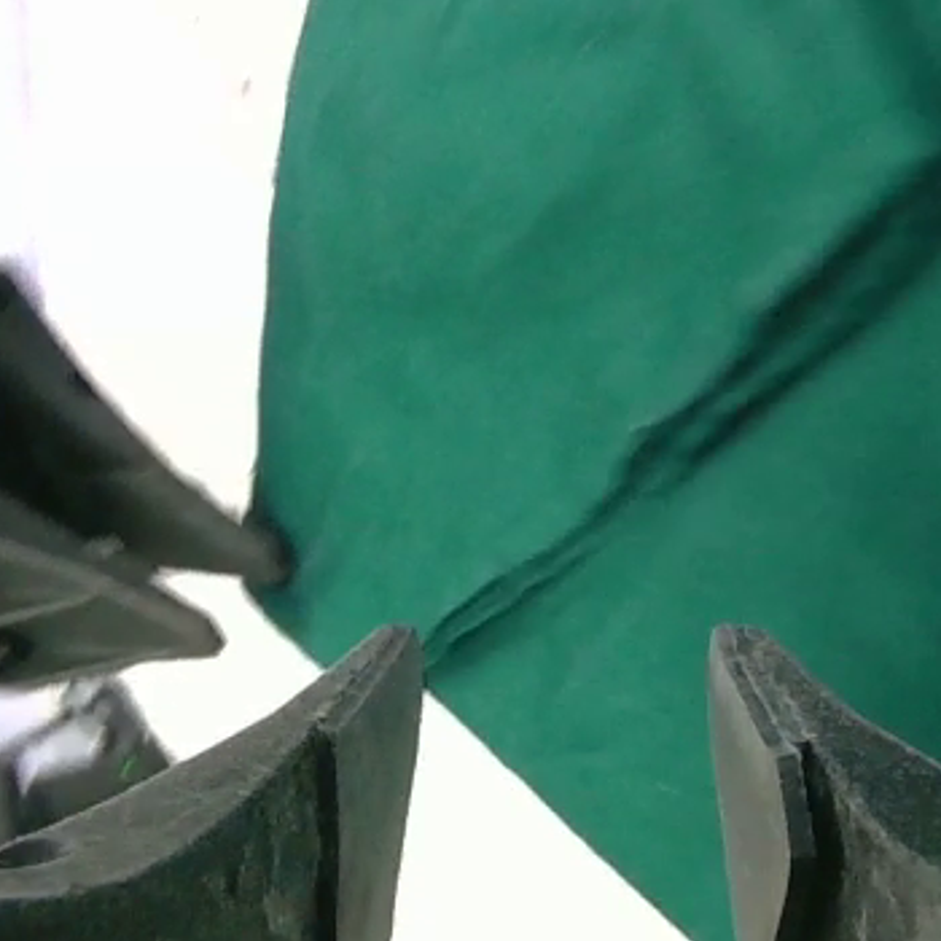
1. Must the jaws be moved left so they line up with the green fabric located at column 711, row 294? Answer yes or no.
No.
2. camera to the green fabric distance pls
[inches]
About 6.9 inches.
